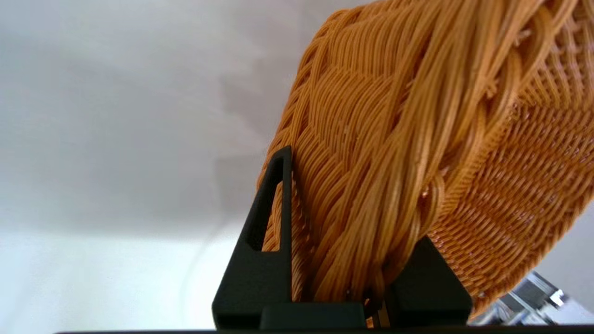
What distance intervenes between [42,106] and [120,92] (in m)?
0.036

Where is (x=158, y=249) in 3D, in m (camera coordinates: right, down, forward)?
(-0.116, 0.064, 0.241)

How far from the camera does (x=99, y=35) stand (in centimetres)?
14.7

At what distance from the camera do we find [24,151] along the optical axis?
0.514 feet

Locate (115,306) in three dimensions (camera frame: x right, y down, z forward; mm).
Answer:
(-157, 114, 250)

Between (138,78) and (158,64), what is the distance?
13mm

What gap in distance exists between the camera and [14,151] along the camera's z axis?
15.5cm

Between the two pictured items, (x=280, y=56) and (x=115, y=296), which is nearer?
(x=280, y=56)

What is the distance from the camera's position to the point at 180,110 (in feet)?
0.619

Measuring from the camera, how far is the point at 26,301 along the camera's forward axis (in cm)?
20.4

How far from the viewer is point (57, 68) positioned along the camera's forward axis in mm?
145

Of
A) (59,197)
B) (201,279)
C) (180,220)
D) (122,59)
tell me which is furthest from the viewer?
(201,279)

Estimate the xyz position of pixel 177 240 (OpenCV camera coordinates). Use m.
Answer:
(-0.102, 0.057, 0.245)

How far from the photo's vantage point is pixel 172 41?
0.543 ft

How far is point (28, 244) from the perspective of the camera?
0.604 ft

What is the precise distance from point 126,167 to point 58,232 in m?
0.060

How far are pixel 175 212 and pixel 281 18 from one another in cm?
16.0

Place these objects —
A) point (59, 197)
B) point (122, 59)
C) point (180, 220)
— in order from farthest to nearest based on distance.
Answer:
1. point (180, 220)
2. point (59, 197)
3. point (122, 59)

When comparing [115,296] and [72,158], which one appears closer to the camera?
[72,158]

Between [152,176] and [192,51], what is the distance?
0.088m

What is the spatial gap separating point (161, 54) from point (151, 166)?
0.241ft

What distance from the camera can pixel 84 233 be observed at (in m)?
0.200

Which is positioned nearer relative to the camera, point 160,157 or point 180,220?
point 160,157
